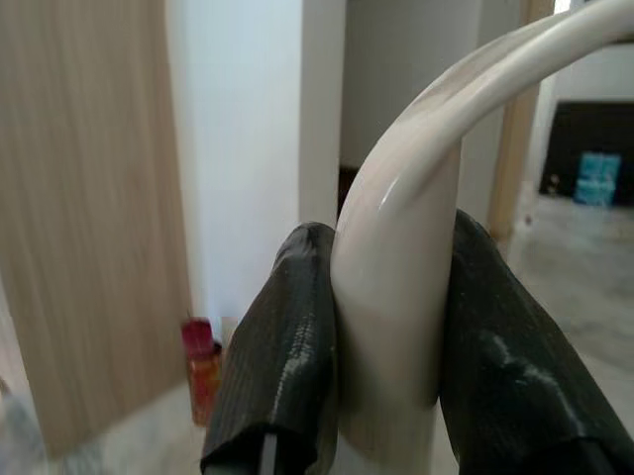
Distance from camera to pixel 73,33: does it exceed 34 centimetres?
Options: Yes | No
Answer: Yes
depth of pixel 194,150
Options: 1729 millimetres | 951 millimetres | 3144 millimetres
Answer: 951 millimetres
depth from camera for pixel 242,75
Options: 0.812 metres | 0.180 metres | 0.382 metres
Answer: 0.812 metres
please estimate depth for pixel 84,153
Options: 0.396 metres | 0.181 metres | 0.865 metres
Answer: 0.865 metres
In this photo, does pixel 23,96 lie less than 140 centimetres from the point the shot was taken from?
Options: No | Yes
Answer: Yes
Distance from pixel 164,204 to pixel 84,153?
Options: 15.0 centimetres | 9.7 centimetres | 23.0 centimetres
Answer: 23.0 centimetres
